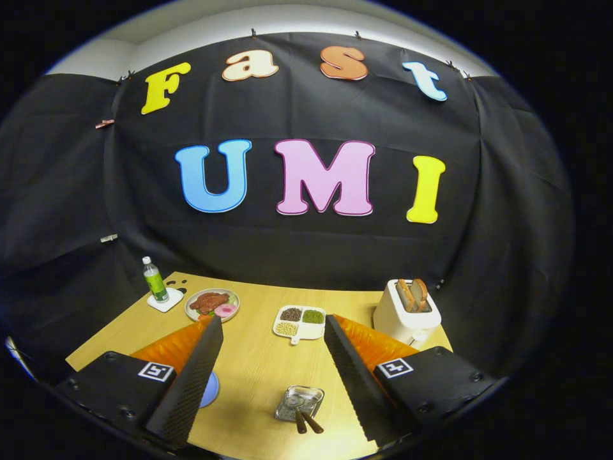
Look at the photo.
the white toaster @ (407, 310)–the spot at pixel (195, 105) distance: 1085 millimetres.
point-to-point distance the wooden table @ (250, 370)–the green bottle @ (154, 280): 509 millimetres.
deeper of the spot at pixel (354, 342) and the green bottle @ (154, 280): The green bottle @ (154, 280).
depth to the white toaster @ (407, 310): 436 millimetres.
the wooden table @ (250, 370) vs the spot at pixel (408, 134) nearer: The wooden table @ (250, 370).
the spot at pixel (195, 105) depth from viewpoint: 626 millimetres.
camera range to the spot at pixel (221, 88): 601 millimetres.
